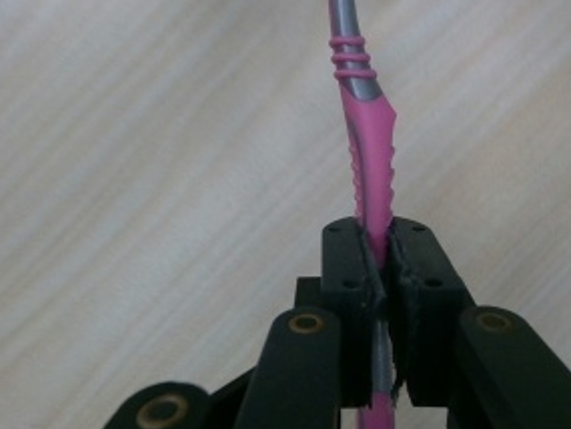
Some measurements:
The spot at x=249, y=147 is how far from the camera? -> around 0.162 meters
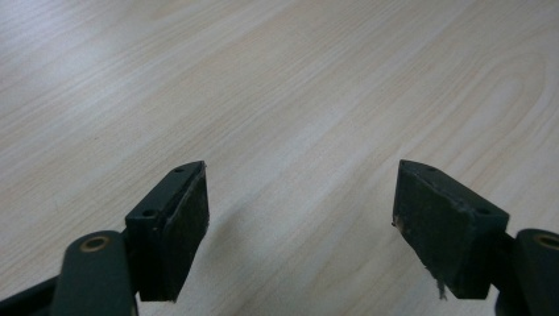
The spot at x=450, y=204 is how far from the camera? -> around 0.069 meters
